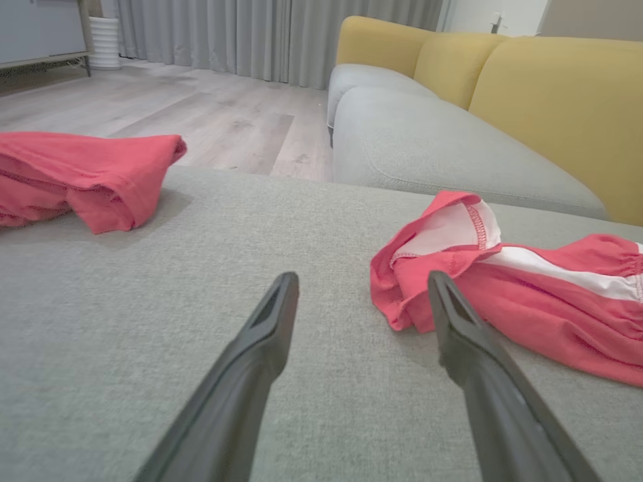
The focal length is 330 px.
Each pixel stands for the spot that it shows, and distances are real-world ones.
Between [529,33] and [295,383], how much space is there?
216.0 cm

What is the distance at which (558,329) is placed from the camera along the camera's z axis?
18.6 centimetres

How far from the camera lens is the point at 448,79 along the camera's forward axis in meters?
1.814

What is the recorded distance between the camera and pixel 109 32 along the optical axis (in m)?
2.696

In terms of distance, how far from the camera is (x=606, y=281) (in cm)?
20.2

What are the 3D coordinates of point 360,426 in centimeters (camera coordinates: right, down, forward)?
(2.0, 9.4, 15.9)

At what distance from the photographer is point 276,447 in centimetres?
15.0

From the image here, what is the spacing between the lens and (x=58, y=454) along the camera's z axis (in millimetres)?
144

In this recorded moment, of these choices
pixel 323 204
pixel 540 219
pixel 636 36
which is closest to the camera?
pixel 323 204

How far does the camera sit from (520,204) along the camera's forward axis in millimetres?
607

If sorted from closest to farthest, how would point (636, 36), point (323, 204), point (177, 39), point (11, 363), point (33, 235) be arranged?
point (11, 363)
point (33, 235)
point (323, 204)
point (636, 36)
point (177, 39)

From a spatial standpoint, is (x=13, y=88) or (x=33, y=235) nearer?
(x=33, y=235)

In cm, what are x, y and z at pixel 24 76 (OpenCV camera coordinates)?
(-195.1, -108.3, 231.3)

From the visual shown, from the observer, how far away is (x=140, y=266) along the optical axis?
244mm

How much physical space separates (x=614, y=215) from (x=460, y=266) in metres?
0.747

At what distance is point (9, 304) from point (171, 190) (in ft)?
0.566

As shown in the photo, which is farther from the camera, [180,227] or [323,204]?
[323,204]

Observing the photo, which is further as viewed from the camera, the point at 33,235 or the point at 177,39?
the point at 177,39

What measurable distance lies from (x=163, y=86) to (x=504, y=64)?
233.9 cm

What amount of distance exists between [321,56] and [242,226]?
3.617 meters

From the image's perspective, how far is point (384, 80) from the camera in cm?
172.9

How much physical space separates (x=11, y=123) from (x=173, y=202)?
178.9cm

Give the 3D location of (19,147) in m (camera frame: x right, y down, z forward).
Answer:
(-0.227, -0.070, 0.265)
